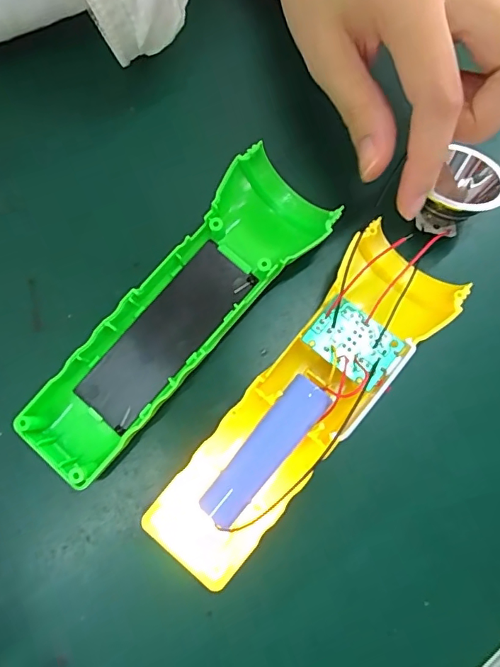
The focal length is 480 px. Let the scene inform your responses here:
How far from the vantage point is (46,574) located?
20.3 cm

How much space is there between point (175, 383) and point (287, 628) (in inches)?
4.45

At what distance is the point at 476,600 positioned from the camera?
0.205 meters

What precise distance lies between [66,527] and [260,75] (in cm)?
24.0

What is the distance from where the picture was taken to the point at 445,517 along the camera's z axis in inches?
8.38

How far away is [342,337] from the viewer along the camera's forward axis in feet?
0.644

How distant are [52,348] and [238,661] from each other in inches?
6.22

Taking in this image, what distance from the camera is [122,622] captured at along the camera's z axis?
201mm

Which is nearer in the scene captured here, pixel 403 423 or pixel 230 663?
pixel 230 663

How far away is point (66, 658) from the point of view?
0.197 metres

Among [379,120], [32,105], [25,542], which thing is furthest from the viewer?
[32,105]

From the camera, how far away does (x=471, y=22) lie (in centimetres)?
16.5

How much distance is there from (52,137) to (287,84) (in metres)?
0.125

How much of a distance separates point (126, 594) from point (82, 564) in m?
0.023

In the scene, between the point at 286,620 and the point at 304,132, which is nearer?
the point at 286,620

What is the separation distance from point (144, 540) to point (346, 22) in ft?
0.740

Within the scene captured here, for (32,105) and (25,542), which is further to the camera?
(32,105)

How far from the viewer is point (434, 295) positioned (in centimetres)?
21.3

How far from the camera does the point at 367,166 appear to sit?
18.7cm

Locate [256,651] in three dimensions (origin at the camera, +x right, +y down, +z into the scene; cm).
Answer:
(0.3, 13.2, 19.8)

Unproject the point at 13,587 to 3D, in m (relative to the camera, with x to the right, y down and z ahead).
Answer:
(-0.101, 0.108, 0.202)

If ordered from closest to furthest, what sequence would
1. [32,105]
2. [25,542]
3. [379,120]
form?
[379,120] < [25,542] < [32,105]

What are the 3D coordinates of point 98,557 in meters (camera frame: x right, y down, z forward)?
(-0.065, 0.097, 0.206)
